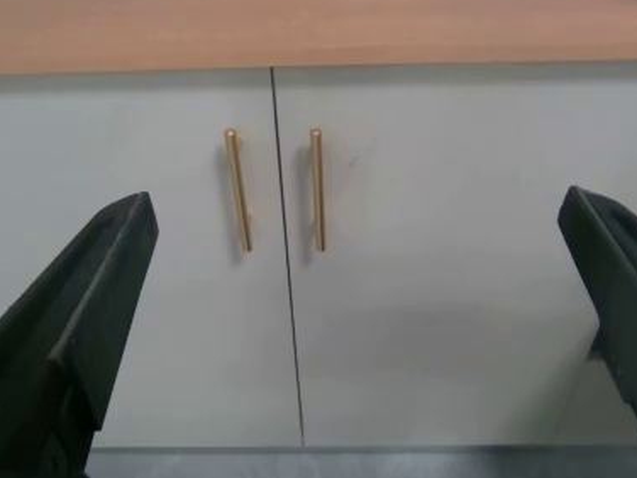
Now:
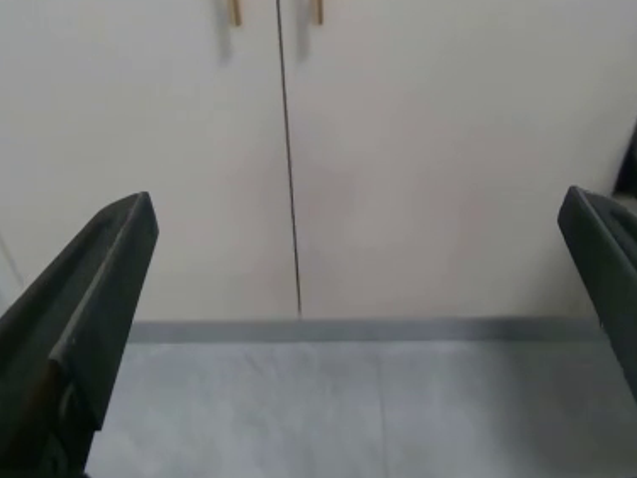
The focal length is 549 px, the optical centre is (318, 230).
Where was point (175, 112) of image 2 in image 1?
[190, 302]
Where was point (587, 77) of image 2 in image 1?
[564, 276]
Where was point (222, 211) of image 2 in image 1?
[232, 370]
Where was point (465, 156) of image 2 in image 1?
[454, 332]
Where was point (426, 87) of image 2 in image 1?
[418, 285]
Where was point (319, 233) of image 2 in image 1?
[321, 385]
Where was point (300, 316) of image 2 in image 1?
[303, 441]
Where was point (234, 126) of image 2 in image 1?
[244, 311]
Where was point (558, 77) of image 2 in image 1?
[538, 276]
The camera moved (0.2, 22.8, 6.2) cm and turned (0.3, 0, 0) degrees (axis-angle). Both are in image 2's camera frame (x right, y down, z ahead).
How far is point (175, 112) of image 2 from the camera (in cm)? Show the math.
Match in image 1: (190, 302)
Lens distortion: small
Corrected for the turn = (190, 302) rotated by (-0.3, 0, 0) degrees = (190, 305)
Parallax in y = 305 - 112 = 193 px
Pixels from centre = 305 - 230 = 75 px
Depth = (focal length * move down - pixels from centre * move ahead) / parallax = (549 * 22.8 - 75 * 6.2) / 193 = (12517.2 - 465) / 193 = 12052.2 / 193 = 62.4 cm
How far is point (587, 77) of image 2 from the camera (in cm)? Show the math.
Match in image 1: (564, 276)
Lens distortion: small
Corrected for the turn = (564, 276) rotated by (-0.3, 0, 0) degrees = (564, 279)
Parallax in y = 279 - 77 = 202 px
Pixels from centre = 279 - 230 = 49 px
Depth = (focal length * move down - pixels from centre * move ahead) / parallax = (549 * 22.8 - 49 * 6.2) / 202 = (12517.2 - 303.8) / 202 = 12213.4 / 202 = 60.5 cm
